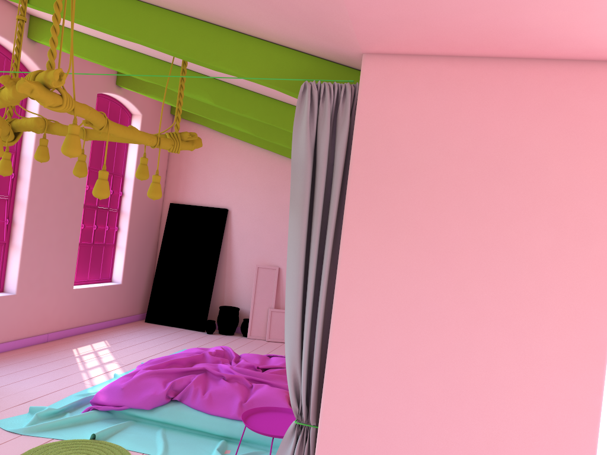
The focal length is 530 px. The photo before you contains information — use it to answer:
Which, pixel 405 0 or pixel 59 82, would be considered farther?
pixel 59 82

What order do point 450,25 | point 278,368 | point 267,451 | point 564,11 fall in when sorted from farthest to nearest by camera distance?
point 278,368 → point 267,451 → point 450,25 → point 564,11

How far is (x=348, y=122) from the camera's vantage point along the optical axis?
3020 millimetres

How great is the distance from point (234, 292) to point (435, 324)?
6.98 m

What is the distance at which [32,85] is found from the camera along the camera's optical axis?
2.46m

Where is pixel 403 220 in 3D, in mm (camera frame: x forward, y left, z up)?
(2894, -550, 71)

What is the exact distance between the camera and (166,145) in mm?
3773

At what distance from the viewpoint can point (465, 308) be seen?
110 inches

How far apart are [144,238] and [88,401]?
4628 mm

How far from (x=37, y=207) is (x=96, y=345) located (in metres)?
2.07

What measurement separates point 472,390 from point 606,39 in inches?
72.3

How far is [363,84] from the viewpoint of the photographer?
2975 millimetres

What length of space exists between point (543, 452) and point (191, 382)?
126 inches

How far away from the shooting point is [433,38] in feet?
8.71

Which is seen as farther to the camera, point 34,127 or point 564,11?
point 34,127

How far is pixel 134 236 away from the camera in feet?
29.8

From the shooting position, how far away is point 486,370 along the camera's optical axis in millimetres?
2766

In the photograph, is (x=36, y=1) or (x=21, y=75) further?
(x=21, y=75)

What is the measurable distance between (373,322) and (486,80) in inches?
56.9

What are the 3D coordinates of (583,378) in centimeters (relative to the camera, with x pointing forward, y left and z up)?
(265, -141, -73)

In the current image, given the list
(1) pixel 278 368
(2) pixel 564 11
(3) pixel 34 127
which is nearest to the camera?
(2) pixel 564 11

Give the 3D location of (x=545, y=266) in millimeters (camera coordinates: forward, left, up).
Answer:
(2715, -1251, -169)

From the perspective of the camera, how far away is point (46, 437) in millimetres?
4241
